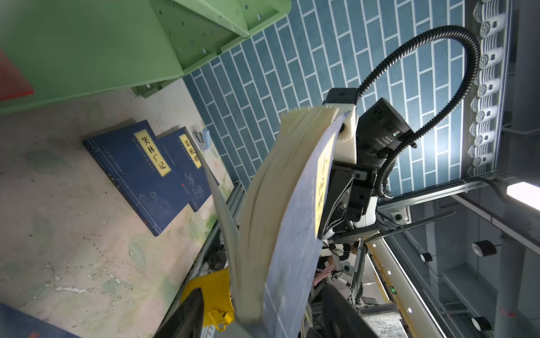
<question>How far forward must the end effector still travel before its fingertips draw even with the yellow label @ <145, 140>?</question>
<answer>326 millimetres.</answer>
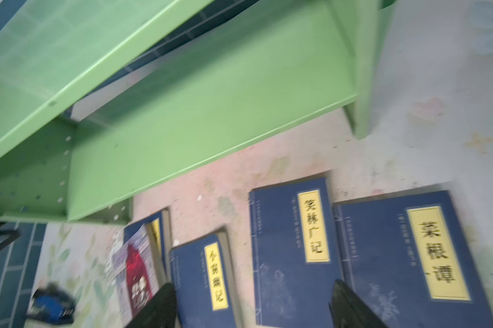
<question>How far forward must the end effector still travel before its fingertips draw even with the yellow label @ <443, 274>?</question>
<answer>95 millimetres.</answer>
